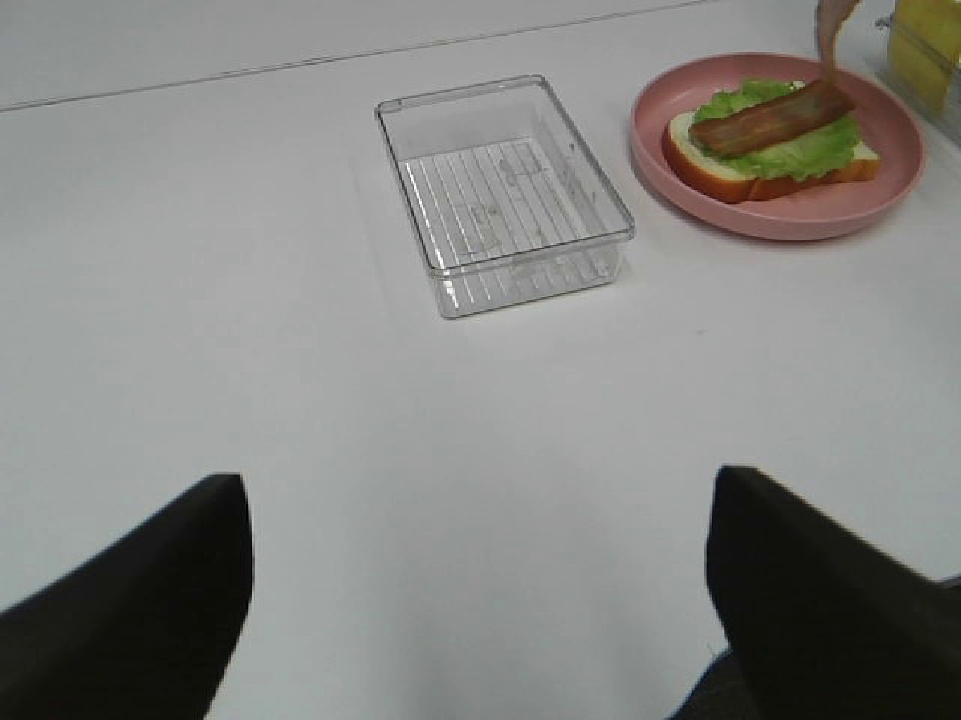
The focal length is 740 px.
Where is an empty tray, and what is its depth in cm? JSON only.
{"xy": [503, 197], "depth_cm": 55.4}
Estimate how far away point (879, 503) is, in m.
0.386
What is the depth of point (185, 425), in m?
0.426
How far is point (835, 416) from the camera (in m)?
0.421
